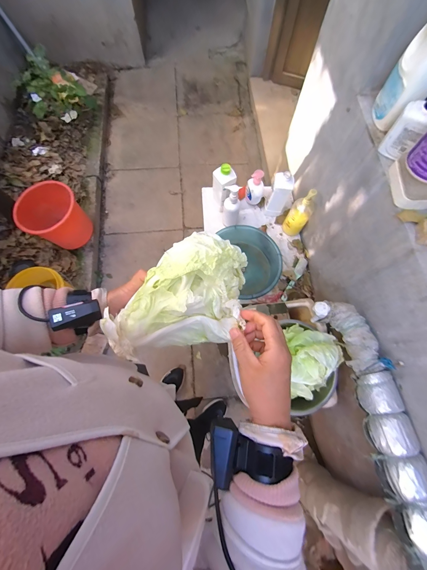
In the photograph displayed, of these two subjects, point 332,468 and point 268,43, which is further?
point 268,43

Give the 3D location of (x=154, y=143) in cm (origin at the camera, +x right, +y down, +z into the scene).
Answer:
(-41.0, -98.4, 173.5)

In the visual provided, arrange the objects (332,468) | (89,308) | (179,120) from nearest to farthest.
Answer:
(89,308)
(332,468)
(179,120)

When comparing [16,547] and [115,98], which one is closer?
[16,547]

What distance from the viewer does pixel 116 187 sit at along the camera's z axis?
5.443 ft

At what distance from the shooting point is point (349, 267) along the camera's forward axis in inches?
31.08

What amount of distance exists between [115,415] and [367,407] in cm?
61.9

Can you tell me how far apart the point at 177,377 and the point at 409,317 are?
100.7 cm

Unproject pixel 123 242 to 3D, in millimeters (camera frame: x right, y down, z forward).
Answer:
(-556, -263, 1528)

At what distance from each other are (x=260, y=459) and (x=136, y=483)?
0.13m

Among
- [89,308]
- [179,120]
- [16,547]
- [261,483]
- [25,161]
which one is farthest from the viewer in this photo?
[179,120]

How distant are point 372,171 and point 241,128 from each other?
1.40m

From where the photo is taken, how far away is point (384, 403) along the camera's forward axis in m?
0.59

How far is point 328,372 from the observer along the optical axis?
0.77 meters

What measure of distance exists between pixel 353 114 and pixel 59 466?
990 millimetres

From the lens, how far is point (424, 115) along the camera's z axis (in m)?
0.53

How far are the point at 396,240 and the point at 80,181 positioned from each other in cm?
166.8

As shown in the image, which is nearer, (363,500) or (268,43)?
(363,500)

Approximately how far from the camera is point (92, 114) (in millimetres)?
1685

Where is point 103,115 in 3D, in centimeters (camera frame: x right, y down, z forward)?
(-74.5, -114.4, 168.1)

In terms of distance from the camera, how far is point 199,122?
1799mm

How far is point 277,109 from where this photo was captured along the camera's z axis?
1.74m

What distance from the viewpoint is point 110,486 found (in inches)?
7.89
